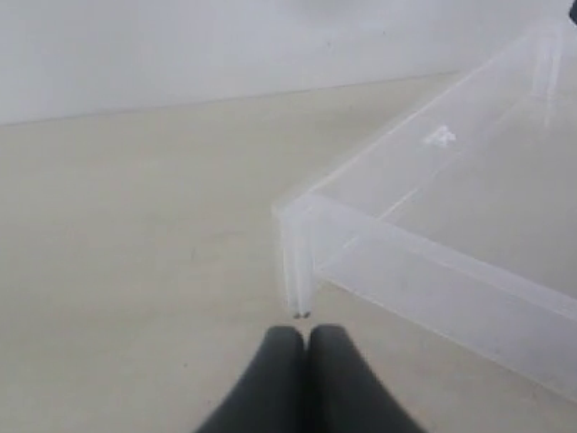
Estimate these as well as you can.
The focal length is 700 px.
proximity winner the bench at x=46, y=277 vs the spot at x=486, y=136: bench at x=46, y=277
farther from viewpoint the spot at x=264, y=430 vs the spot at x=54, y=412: spot at x=54, y=412
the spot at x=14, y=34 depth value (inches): 20.1
